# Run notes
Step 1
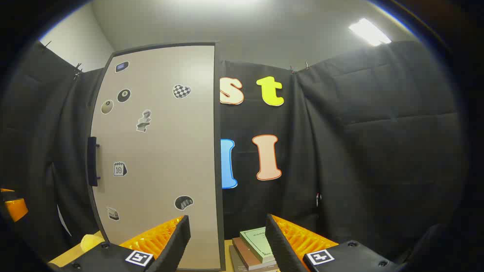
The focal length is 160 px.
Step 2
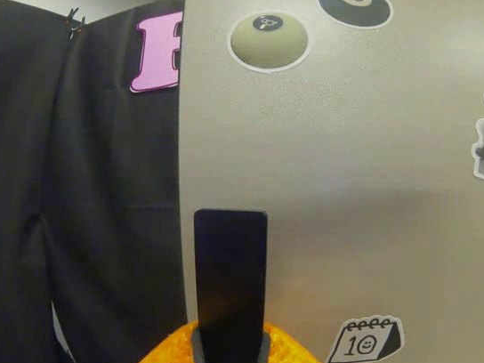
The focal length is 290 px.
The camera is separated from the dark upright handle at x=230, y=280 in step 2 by 0.105 meters.
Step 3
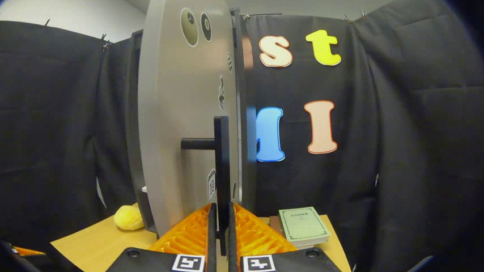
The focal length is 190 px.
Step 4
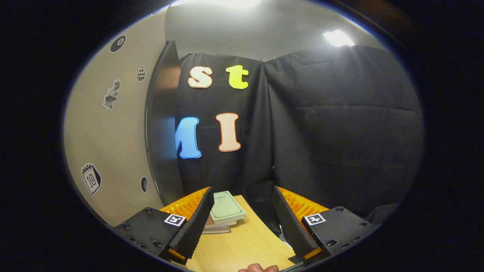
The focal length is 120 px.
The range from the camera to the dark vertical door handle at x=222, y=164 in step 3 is 0.124 meters.
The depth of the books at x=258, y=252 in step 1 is 0.450 meters.
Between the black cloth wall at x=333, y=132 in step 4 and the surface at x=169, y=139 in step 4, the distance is 0.825 meters.
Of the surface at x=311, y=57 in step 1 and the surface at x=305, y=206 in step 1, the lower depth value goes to the surface at x=305, y=206 in step 1.
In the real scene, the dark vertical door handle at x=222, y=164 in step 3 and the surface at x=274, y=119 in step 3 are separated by 0.768 meters, point to point.
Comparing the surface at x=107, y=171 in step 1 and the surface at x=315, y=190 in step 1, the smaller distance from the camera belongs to the surface at x=107, y=171 in step 1.
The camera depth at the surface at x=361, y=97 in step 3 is 0.822 meters.
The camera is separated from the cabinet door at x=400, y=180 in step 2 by 0.119 meters.
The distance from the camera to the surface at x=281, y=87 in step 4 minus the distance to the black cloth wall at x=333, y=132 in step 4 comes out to 0.294 meters.
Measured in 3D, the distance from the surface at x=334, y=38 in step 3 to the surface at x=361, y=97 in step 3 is 0.454 meters.
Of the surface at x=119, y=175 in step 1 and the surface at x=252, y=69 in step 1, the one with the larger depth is the surface at x=252, y=69 in step 1.
